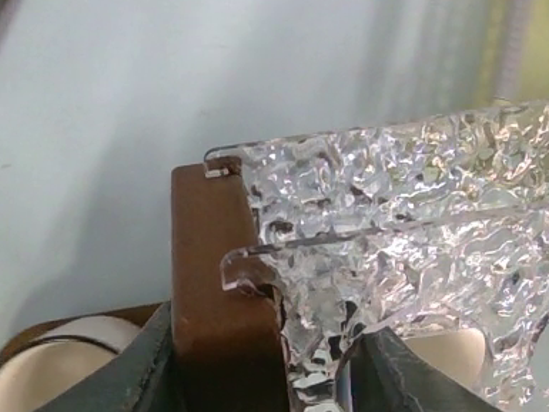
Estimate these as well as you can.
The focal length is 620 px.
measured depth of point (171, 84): 0.439 m.
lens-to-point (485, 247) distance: 0.117 m.
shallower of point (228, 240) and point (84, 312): Point (228, 240).
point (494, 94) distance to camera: 0.376 m.
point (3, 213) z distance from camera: 0.424 m.
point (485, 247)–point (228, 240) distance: 0.052 m.
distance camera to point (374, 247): 0.112 m.
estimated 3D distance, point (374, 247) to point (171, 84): 0.351 m.
